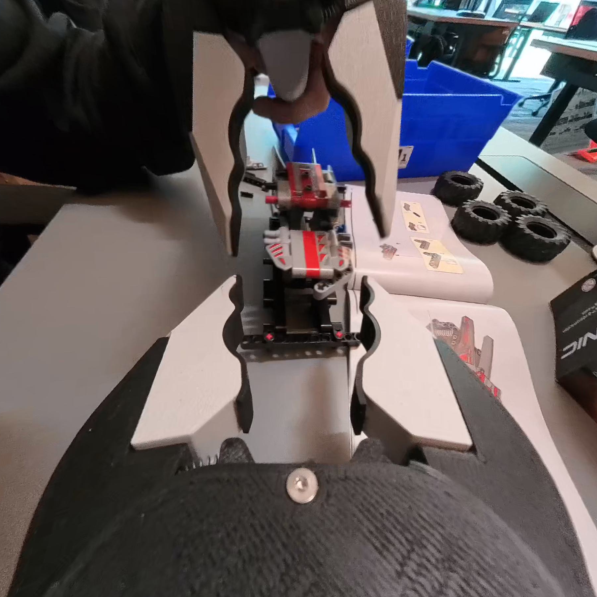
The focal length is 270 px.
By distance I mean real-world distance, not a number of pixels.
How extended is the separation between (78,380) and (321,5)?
24.7 cm

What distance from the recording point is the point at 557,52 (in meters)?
1.469

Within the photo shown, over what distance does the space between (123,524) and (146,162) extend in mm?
327

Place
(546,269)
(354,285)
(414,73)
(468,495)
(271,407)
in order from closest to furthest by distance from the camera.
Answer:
(468,495) < (271,407) < (354,285) < (546,269) < (414,73)

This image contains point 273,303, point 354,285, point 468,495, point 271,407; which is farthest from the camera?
point 354,285

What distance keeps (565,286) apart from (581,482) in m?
0.189

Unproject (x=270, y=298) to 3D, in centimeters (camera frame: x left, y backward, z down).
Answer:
(2.0, -19.4, 0.0)

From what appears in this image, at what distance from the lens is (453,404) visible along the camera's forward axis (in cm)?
6.8

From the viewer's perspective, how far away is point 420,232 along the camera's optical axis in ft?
0.985

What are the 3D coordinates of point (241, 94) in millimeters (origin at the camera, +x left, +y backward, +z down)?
(27, -129, -98)

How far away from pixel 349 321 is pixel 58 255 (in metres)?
0.270

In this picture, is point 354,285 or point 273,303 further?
point 354,285

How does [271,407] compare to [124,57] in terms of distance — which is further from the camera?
[124,57]

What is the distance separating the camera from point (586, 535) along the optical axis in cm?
13.6

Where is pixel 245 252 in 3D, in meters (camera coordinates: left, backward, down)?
(0.052, -0.266, -0.045)

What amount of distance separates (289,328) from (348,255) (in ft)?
0.203

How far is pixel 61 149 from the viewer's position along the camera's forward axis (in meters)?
0.269

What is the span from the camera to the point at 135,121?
0.246m

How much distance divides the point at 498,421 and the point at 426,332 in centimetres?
3.4

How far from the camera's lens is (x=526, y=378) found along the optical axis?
0.608 feet

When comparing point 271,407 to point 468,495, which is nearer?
point 468,495

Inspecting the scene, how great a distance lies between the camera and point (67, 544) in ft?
0.150

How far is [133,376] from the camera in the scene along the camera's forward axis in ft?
0.249
